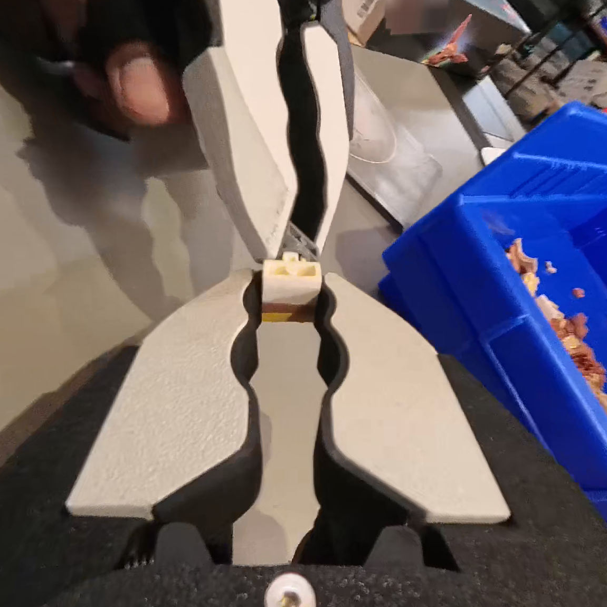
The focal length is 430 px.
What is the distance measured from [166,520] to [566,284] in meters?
0.38

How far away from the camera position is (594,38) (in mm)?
3430

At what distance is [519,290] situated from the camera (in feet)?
0.62

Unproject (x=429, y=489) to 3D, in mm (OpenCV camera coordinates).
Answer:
(20, 29, 67)

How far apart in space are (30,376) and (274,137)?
110 millimetres

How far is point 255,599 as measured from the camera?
0.05m

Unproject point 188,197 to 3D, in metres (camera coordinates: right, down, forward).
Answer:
(-0.058, -0.054, 0.213)

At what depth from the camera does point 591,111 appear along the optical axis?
186 mm

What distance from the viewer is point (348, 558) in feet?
0.53

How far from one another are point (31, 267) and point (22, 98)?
0.09 metres

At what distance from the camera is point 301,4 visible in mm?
153

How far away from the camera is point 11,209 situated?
0.525ft

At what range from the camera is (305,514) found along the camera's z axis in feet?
0.56

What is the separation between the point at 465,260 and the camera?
199 millimetres

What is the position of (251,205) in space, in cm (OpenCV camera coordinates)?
(-1.5, -2.7, 11.7)
